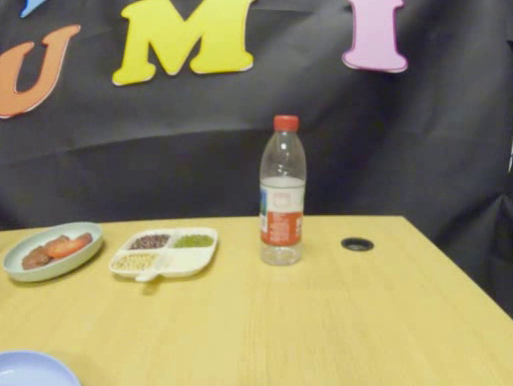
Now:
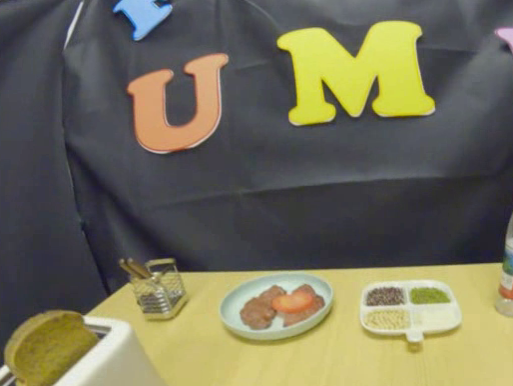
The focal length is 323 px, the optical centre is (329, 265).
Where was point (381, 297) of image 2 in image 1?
[145, 242]
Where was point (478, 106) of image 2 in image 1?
[299, 61]
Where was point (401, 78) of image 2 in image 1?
[224, 37]
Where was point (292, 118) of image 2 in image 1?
[115, 79]
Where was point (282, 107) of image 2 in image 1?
[110, 69]
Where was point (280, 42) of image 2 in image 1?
[125, 11]
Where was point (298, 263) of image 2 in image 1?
[104, 217]
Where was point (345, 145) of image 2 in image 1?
[159, 102]
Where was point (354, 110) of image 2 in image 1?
[173, 69]
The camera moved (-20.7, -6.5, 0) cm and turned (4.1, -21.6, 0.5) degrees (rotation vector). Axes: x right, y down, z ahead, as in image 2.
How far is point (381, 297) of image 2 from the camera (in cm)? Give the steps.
In image 1: (145, 242)
Lens distortion: too large to triangulate
Depth by eye: about 55.9 cm
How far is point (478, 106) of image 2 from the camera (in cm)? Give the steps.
In image 1: (299, 61)
Lens distortion: too large to triangulate
Depth by eye: about 64.0 cm
